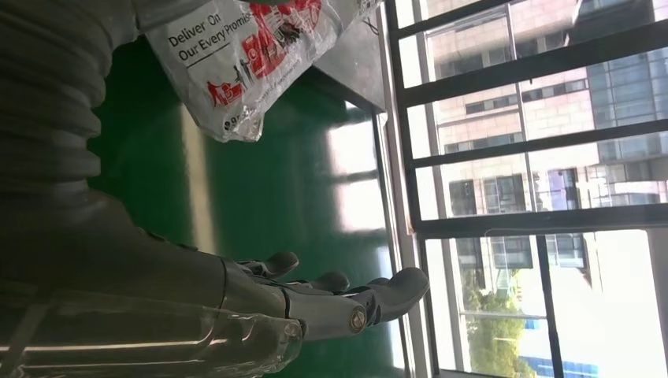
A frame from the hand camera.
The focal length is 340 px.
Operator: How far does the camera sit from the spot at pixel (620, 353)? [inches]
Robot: 95.3 inches
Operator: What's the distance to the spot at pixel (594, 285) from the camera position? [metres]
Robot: 2.495 metres
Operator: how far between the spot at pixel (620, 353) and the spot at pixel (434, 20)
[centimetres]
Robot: 304.9 centimetres
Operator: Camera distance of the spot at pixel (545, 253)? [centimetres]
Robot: 266.1 centimetres
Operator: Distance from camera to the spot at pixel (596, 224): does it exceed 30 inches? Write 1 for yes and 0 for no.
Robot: 1
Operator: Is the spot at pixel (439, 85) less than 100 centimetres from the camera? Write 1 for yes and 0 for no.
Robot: 0
